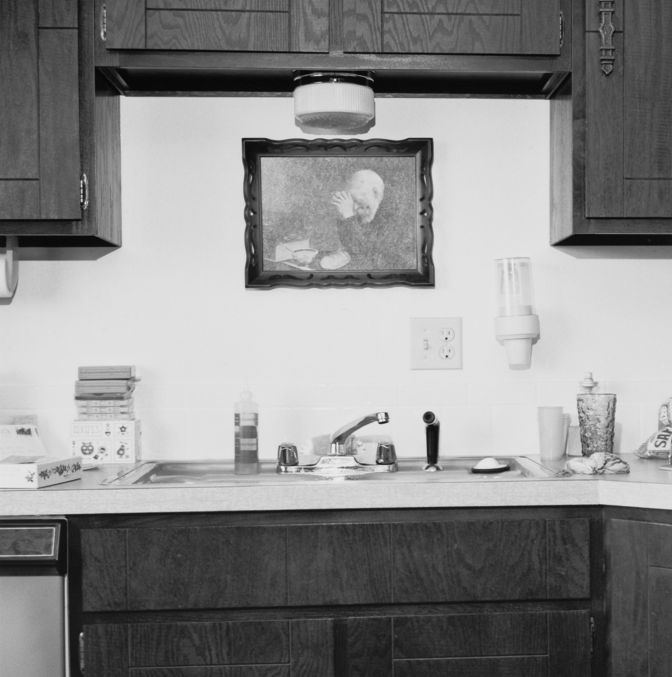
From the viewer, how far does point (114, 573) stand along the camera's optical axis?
61.2 inches

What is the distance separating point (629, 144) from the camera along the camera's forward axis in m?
1.86

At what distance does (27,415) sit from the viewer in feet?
6.80

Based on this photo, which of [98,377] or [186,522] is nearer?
[186,522]

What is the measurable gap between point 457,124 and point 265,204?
1.97 feet

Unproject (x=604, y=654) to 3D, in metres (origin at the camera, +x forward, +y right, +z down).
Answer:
(1.59, 0.57, 0.67)

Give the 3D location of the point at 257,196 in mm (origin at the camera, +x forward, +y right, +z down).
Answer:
(2104, -221, -398)

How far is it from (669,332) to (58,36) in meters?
1.81

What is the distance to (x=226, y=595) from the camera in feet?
5.11

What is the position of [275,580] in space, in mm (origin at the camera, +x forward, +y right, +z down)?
(1564, -126, 505)

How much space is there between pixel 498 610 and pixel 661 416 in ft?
2.51

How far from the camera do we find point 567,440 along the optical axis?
2080mm

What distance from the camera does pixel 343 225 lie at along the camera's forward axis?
212cm

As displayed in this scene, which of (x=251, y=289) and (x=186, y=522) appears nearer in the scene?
(x=186, y=522)

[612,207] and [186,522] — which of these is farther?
[612,207]

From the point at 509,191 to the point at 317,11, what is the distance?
0.74 m

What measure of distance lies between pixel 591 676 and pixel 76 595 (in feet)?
3.59

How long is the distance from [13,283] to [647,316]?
5.84 ft

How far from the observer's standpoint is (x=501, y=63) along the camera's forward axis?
1880 mm

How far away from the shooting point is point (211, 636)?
1.55 metres

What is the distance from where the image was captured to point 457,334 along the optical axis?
2.12 m
